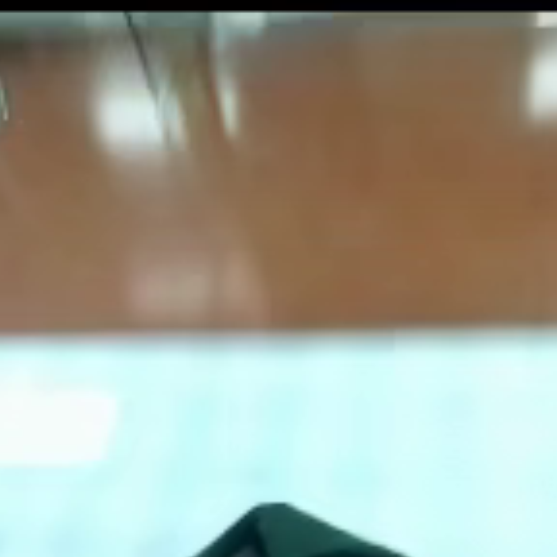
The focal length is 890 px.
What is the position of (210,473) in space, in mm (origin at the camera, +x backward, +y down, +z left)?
(-750, 168, 58)

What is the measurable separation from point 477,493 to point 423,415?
9.2 centimetres

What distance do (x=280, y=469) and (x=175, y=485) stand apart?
0.300ft

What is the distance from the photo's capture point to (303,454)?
74.7 centimetres

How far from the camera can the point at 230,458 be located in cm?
75.9

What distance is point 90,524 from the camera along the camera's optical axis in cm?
73.2

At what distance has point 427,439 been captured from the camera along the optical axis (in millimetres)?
738

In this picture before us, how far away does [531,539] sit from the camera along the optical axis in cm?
64.9

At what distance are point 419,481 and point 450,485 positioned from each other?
0.083 ft

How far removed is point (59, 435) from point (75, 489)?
6.9cm

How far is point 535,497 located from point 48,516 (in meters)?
0.407

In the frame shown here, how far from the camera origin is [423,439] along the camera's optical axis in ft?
2.422

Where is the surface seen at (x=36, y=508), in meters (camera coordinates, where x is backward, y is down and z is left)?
(-0.755, 0.200, 0.211)

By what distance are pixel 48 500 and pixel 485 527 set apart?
373mm

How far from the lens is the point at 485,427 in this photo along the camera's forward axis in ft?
2.419

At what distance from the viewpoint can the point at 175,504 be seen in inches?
28.84

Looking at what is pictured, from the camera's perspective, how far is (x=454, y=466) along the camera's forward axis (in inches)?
28.04

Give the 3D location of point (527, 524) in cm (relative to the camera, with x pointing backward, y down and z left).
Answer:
(-66.0, 18.7, -19.0)
